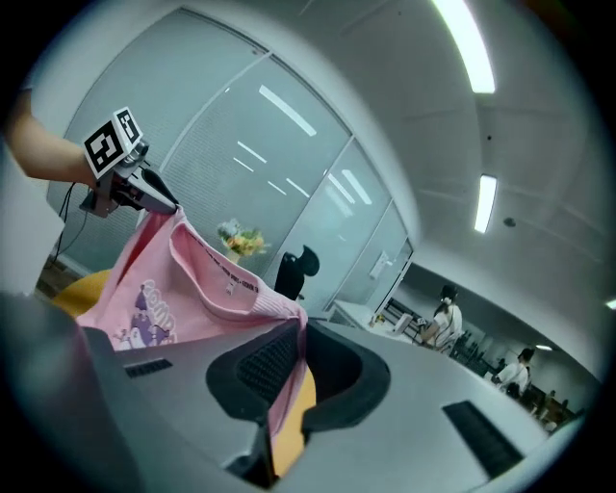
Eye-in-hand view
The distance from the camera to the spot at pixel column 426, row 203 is 95.9 in.
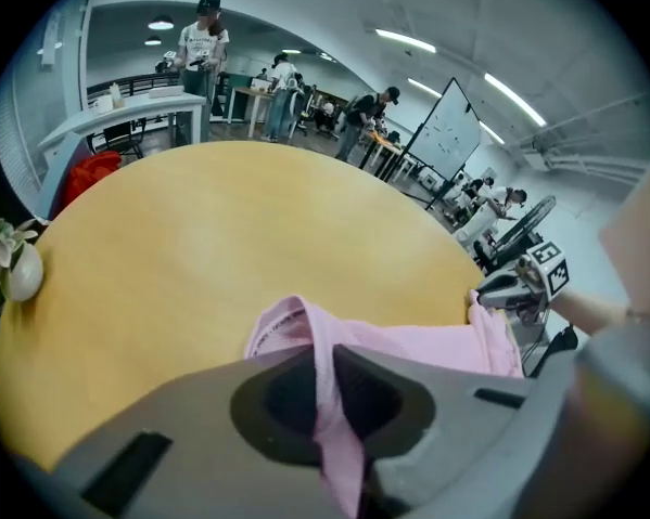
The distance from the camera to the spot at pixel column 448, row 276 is 11.0 in.
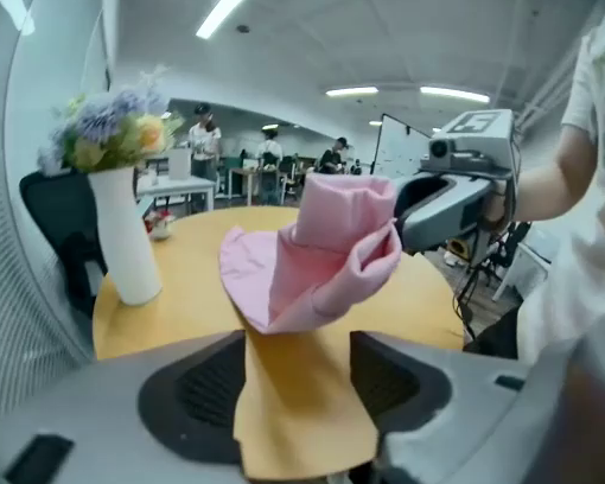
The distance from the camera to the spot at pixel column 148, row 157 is 8.5 in.
